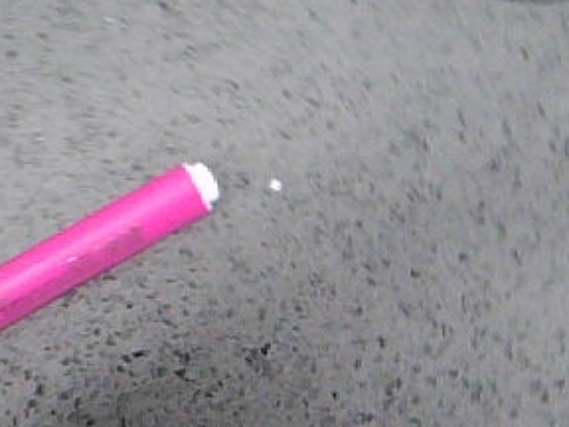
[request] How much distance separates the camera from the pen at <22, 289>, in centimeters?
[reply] Approximately 24.9 cm.
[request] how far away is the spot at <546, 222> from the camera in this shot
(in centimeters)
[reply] Somewhere near 27.3 cm.
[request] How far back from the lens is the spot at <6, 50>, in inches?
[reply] Depth: 11.3 in.
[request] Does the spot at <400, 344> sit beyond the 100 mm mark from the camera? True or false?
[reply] True.
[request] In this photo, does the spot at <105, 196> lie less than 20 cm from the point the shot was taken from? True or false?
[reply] False.
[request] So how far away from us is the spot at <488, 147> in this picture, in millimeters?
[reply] The depth is 280 mm.
